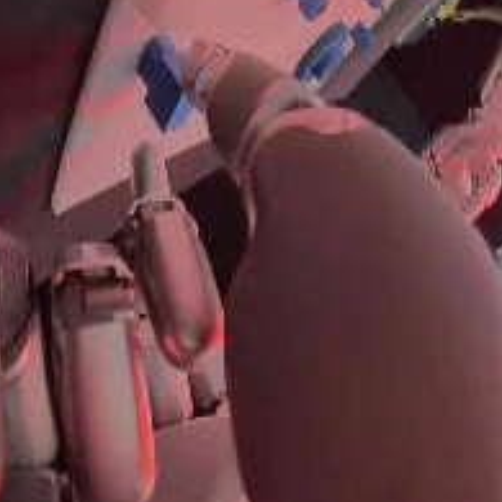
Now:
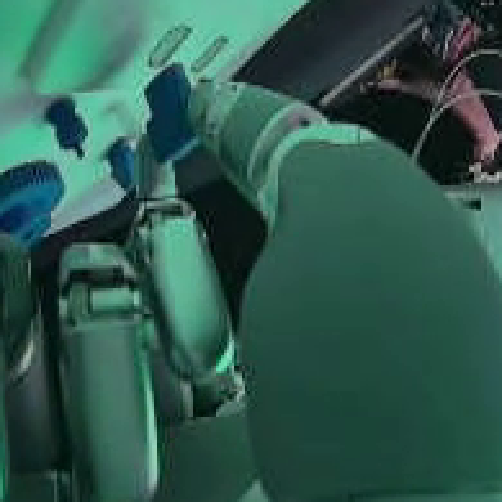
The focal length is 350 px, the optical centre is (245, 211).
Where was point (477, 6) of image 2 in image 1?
out of view
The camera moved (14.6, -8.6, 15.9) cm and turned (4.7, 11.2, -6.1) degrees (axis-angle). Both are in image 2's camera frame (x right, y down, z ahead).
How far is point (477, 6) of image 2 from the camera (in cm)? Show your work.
In image 1: out of view, so can't triangulate
Estimated depth: about 46.1 cm
